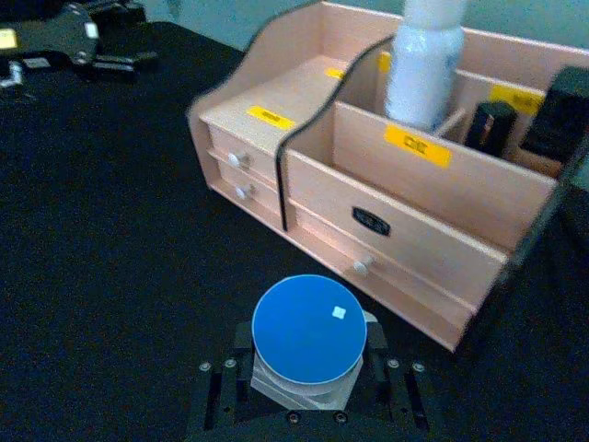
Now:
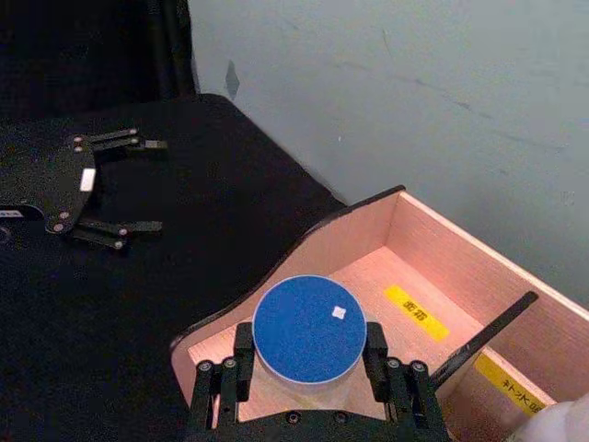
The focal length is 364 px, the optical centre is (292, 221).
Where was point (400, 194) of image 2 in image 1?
[322, 3]
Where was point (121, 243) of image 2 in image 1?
[131, 67]
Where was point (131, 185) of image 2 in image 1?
[110, 91]
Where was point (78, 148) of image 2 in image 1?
[75, 12]
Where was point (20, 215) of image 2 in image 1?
[47, 63]
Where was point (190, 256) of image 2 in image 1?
[178, 120]
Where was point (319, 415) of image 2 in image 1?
on the gripper
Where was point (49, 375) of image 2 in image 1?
[96, 196]
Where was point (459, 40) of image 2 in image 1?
out of view
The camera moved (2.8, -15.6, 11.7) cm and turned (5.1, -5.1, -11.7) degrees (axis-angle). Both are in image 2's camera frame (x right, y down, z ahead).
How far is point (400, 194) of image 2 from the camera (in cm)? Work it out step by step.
Same point in image 1: (322, 3)
Lens distortion: small
Corrected for the turn = (322, 3) rotated by (-5.1, 5.1, 11.7) degrees = (392, 55)
Shift in y = 55 - 194 = -139 px
Pixels from centre = 55 - 221 = -166 px
Depth = (focal length × move down - pixels from centre × move ahead) / shift = (364 × (-15.6) - (-166) × 11.7) / (-139) = (-5678.4 - (-1942.2)) / (-139) = -3736.2 / (-139) = 26.9 cm
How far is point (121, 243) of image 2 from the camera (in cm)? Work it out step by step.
Same point in image 1: (131, 67)
Lens distortion: small
Corrected for the turn = (131, 67) rotated by (-5.1, 5.1, 11.7) degrees = (202, 84)
Shift in y = 84 - 243 = -159 px
Pixels from centre = 84 - 221 = -137 px
Depth = (focal length × move down - pixels from centre × move ahead) / shift = (364 × (-15.6) - (-137) × 11.7) / (-159) = (-5678.4 - (-1602.9)) / (-159) = -4075.5 / (-159) = 25.6 cm
